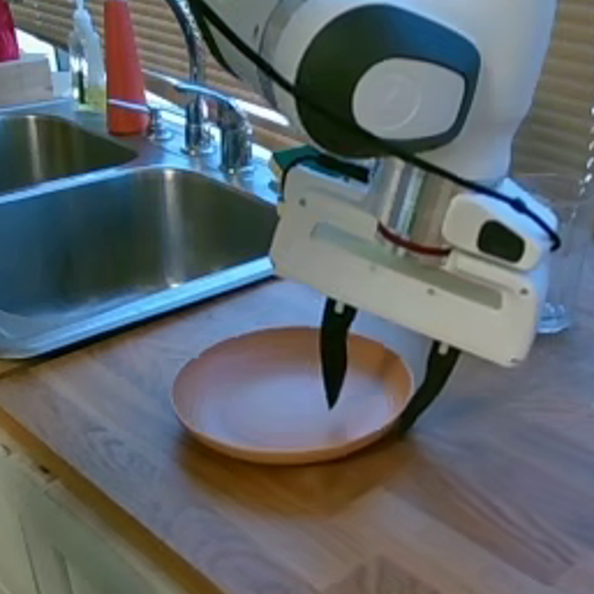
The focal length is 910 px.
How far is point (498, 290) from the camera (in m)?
0.605
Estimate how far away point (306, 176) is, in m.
0.629
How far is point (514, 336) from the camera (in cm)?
61.2
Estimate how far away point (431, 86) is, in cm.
48.6
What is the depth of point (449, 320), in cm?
62.4
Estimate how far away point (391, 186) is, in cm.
57.1
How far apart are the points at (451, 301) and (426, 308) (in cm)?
1.9
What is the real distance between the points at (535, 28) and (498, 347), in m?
0.205
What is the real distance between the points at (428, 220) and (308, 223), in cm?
9.9
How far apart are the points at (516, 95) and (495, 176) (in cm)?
5.2
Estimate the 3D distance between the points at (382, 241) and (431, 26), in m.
0.166
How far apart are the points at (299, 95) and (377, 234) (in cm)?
15.0
